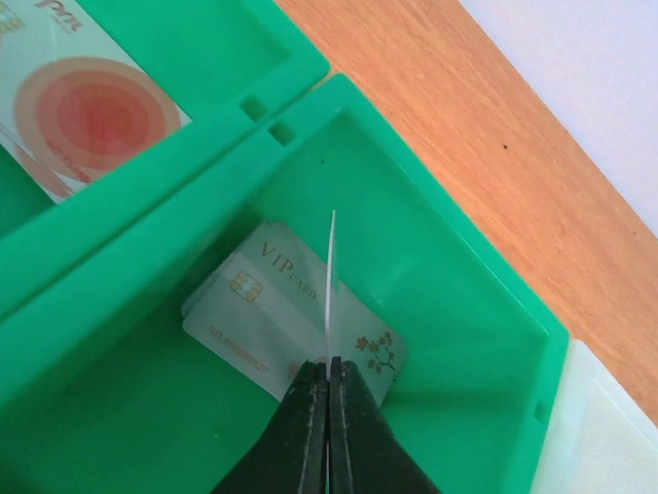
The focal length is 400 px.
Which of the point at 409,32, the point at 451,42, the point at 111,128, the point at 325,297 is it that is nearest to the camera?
the point at 111,128

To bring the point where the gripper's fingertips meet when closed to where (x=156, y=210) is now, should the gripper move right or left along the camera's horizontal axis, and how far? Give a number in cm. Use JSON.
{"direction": "left", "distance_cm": 3.6}

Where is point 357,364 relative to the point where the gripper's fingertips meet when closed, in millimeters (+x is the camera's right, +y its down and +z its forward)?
(12, 16, 72)

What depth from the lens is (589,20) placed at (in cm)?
30.5

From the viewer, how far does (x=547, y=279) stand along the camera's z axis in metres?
0.277

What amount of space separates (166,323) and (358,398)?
97 millimetres

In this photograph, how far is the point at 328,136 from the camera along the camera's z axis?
128 mm

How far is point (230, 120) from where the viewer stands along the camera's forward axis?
0.327 feet

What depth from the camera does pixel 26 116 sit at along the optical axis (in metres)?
0.134

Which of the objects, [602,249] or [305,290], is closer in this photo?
[305,290]

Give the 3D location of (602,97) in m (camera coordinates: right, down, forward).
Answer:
(0.232, -0.123, 0.334)

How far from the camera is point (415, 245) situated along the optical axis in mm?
140

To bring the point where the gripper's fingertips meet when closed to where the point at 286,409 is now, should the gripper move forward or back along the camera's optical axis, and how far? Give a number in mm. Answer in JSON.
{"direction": "back", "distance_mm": 25}

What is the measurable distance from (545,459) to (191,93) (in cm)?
16.9

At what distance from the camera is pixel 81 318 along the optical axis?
0.071m

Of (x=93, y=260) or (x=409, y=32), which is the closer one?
(x=93, y=260)

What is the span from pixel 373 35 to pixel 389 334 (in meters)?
0.202

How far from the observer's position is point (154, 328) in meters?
0.144

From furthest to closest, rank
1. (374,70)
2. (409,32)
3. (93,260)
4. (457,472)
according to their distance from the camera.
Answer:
1. (409,32)
2. (374,70)
3. (457,472)
4. (93,260)

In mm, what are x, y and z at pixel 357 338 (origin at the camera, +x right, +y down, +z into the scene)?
(13, 40, 171)

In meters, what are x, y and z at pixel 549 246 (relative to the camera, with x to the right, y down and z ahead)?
(0.163, 0.002, 0.291)

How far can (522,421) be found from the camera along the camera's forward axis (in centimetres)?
11.5

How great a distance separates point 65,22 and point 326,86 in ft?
0.359

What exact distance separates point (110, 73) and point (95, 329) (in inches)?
4.66

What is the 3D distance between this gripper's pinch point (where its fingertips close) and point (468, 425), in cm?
6.2

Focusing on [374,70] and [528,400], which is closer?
[528,400]
